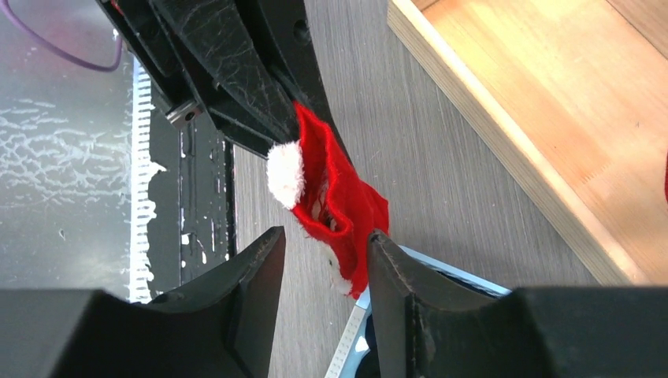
1. From this vantage point, how far off is the surface at (560, 38)? A rough figure will do. Spell it out.
Forty-one centimetres
2. Find the depth of the surface at (246, 168). A rough figure will do. Spell it out.
Forty-three centimetres
3. Guess how far the surface at (573, 68) is from the lens. A rough figure will do. Spell it out.
Forty centimetres
4. Distance of the surface at (482, 53) from the lens? A rough figure will do. Spell it out.
Forty-one centimetres
5. How far is it from the surface at (155, 254) over to the surface at (573, 68)? A rough figure will do. Spell it out.
Fifty-five centimetres
